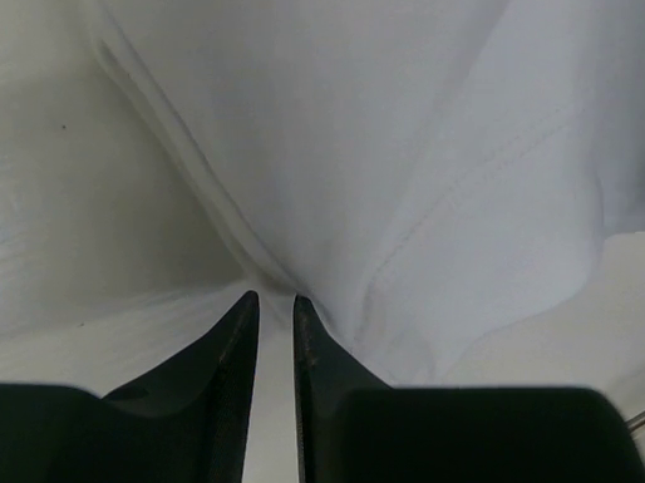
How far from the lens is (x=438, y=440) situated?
0.032 m

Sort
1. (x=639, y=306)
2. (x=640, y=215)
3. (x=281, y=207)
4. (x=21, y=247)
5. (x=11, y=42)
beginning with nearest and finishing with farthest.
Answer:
(x=11, y=42), (x=21, y=247), (x=281, y=207), (x=640, y=215), (x=639, y=306)

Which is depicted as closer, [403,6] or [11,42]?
[11,42]

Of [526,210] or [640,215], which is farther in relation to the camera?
[640,215]

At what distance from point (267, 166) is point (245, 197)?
0.011m

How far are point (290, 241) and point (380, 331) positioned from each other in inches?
2.77

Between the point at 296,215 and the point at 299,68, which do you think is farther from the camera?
the point at 296,215

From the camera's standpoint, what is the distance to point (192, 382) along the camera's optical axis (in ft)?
0.261

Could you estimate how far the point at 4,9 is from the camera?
0.093 meters

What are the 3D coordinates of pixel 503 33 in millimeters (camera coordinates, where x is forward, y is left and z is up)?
(156, -56, 65)

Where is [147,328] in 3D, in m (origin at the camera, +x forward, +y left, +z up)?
(0.149, 0.054, -0.027)

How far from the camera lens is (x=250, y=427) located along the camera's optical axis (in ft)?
0.647

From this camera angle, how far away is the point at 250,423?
196mm

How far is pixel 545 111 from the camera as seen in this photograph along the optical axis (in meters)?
0.180

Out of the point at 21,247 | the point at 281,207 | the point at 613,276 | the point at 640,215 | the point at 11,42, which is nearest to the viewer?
the point at 11,42

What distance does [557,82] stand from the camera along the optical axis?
0.176 meters

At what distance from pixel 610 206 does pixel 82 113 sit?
21.9 cm

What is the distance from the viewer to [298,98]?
133 mm

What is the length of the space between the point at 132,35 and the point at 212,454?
0.289ft

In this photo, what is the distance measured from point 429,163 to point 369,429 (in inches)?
5.78

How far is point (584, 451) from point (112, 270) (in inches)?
4.98

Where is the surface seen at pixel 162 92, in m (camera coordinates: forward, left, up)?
(0.115, 0.038, 0.035)

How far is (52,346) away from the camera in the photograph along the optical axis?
0.137 m
